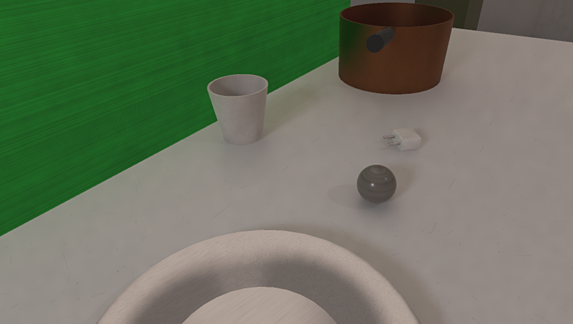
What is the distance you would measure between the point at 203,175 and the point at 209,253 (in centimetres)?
15.5

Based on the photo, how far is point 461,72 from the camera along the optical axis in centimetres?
74.9

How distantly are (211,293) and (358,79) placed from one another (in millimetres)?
486

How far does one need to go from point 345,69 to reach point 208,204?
0.403 m

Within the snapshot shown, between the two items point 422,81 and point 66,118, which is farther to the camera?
point 422,81

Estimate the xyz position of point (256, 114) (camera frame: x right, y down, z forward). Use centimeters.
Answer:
(-4.1, -6.4, 51.6)

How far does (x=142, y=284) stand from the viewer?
31.6 cm

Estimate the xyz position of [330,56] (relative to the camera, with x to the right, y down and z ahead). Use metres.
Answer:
(0.135, -0.327, 1.181)

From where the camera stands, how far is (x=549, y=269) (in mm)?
340

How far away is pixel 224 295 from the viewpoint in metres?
0.323

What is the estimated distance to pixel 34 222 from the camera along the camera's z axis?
1.364 ft

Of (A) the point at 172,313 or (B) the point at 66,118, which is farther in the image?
(B) the point at 66,118

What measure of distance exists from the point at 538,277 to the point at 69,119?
2.108ft

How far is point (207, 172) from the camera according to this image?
0.486 meters

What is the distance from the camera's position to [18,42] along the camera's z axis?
20.22 inches

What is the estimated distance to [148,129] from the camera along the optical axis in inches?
28.52

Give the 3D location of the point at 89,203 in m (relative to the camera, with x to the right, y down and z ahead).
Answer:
(-0.227, 0.048, 0.440)

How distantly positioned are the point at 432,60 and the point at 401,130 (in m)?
0.203

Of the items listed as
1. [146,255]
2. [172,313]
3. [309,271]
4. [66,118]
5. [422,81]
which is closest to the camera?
[172,313]

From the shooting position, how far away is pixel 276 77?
993 millimetres

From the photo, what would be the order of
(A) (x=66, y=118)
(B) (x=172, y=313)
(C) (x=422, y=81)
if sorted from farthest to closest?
(C) (x=422, y=81) → (A) (x=66, y=118) → (B) (x=172, y=313)

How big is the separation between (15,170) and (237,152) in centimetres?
33.2

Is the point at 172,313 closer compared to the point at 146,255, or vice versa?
the point at 172,313
